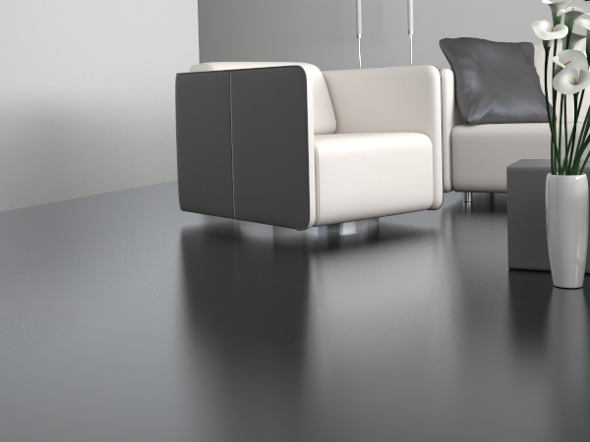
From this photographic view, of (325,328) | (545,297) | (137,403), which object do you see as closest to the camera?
(137,403)

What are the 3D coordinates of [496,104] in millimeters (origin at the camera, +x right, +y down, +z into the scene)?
(982, -572, 4257)

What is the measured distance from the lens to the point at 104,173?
16.6ft

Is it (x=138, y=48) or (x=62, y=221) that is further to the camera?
(x=138, y=48)

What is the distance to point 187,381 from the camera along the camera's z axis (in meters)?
1.71

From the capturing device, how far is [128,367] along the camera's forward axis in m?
1.80

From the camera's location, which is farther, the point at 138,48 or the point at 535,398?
the point at 138,48

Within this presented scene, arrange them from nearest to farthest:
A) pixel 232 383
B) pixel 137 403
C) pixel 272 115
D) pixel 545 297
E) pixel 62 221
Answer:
pixel 137 403 < pixel 232 383 < pixel 545 297 < pixel 272 115 < pixel 62 221

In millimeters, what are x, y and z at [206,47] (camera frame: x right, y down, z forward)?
(-777, -1532, 7525)

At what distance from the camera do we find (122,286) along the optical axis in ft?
8.39

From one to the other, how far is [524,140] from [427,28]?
111 inches

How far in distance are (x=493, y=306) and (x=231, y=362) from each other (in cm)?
77

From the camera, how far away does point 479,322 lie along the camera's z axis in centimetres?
211

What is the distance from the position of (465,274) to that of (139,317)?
101 centimetres

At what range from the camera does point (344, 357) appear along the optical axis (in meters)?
1.85

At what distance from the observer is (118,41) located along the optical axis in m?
5.11

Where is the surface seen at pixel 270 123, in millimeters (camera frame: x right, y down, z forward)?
(-92, -372, 3281)

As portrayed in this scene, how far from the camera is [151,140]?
18.0 feet

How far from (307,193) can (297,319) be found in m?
1.08

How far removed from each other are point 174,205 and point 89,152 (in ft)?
2.72

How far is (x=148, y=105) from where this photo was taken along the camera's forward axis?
5.45 m

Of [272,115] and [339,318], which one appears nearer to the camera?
[339,318]

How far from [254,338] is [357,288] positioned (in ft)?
1.85
